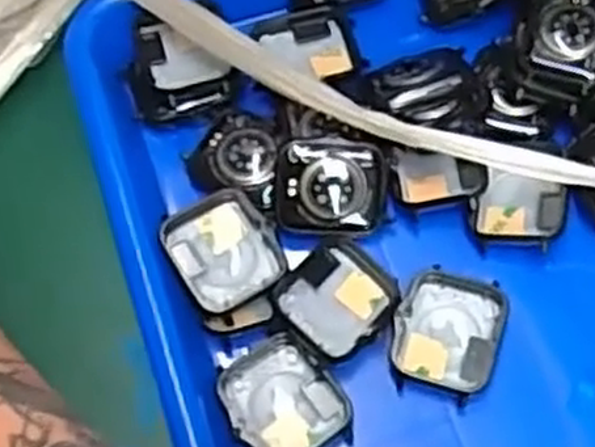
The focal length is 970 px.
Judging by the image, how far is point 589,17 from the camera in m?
0.375

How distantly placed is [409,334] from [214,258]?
0.078 meters

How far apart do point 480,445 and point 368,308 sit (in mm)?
64

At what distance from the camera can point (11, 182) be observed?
40.4cm

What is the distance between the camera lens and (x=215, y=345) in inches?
14.04

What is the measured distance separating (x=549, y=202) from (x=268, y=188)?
110mm

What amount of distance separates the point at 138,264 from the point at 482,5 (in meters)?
0.177

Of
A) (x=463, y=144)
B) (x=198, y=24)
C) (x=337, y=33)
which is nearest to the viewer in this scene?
(x=463, y=144)

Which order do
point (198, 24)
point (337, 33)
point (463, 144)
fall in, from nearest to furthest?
point (463, 144)
point (198, 24)
point (337, 33)

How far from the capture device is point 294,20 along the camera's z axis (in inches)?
16.21

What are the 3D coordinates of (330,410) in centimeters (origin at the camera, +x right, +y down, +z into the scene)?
(1.2, 6.7, 34.7)

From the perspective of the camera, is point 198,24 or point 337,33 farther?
point 337,33

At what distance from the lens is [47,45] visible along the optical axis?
0.408 m

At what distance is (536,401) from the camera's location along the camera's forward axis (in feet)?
1.178

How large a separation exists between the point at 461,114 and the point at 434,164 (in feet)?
0.072

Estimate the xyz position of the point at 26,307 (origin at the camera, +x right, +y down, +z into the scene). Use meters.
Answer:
(-0.104, 0.032, 0.377)

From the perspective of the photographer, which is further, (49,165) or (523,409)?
(49,165)

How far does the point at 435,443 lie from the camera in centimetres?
34.5

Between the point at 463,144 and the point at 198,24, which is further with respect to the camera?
the point at 198,24

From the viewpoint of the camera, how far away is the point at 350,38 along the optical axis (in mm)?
415

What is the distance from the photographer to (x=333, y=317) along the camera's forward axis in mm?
360

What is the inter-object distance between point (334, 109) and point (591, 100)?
102mm

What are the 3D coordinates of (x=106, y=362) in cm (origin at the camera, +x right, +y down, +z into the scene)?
(-7.3, 5.3, 37.1)
